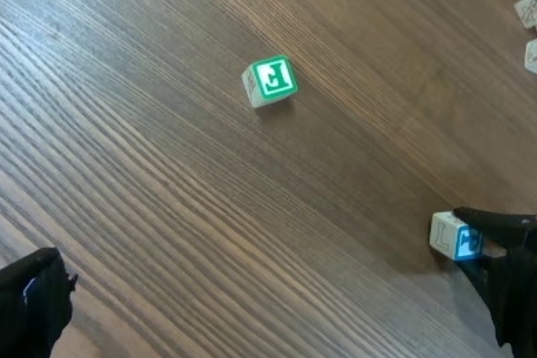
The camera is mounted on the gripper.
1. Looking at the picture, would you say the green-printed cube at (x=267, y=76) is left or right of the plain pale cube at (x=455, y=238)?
left
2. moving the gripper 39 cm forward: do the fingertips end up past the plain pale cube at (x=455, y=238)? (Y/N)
Y
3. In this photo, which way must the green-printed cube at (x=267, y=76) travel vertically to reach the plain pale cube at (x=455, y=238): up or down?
down
